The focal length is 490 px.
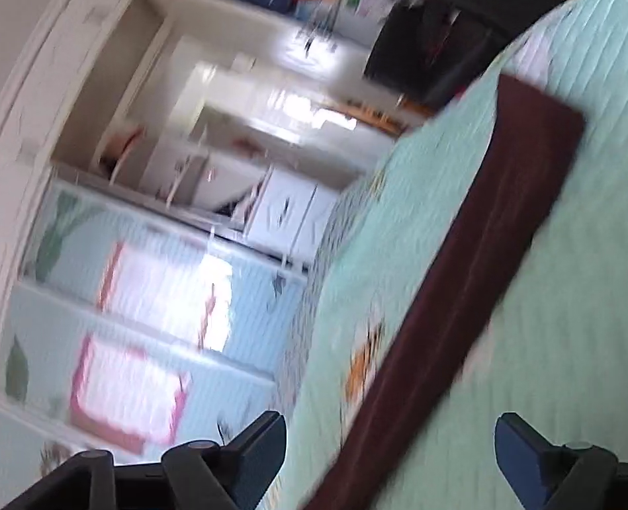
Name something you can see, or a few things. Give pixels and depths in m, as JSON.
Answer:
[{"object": "outstretched sleeve", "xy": [457, 284], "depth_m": 0.262}, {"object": "cabinet", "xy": [128, 270], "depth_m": 2.383}]

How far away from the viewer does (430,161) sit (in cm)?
47.4

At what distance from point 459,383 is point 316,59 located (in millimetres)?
2631

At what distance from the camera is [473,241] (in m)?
0.26

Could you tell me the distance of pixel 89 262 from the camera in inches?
93.10

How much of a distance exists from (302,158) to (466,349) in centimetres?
423.1

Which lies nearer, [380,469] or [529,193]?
[529,193]

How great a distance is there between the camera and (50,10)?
2.27 m

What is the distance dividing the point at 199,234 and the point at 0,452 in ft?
5.68

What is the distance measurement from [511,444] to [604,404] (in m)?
0.05

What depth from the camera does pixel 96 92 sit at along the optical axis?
8.264 ft

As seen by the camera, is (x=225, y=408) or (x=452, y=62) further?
(x=225, y=408)

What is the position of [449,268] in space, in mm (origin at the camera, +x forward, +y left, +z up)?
(274, -77, -7)

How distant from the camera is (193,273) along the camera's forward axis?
2.41 metres

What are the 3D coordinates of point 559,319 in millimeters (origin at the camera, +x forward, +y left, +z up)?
(171, -94, -24)

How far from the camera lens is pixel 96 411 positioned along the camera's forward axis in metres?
2.32

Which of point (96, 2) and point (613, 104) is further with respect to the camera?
point (96, 2)

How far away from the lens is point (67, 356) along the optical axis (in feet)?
7.61
